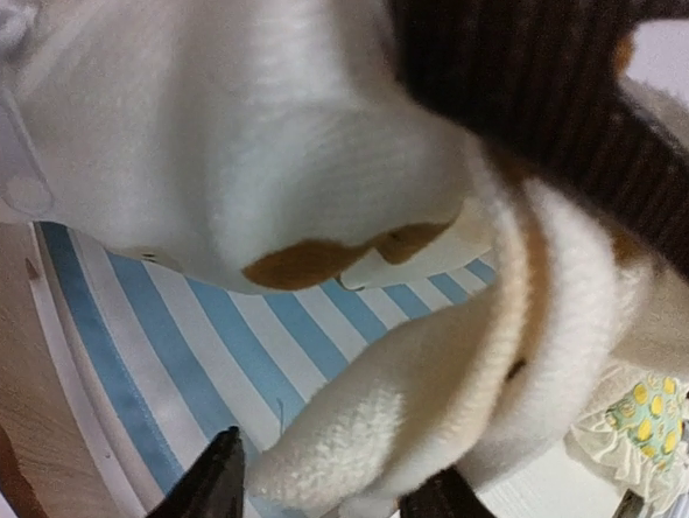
In three-dimensional space, how far apart are the spot at pixel (237, 448) and the spot at pixel (222, 510)? [cm]
1.6 cm.
So how far away from us is the spot at pixel (237, 448) in this picture? [cm]
8.9 cm.
Depth estimate for the spot at pixel (318, 335), please. [cm]
25.1 cm.
Tell me the distance from the camera to the spot at pixel (510, 496). [cm]
28.8 cm.
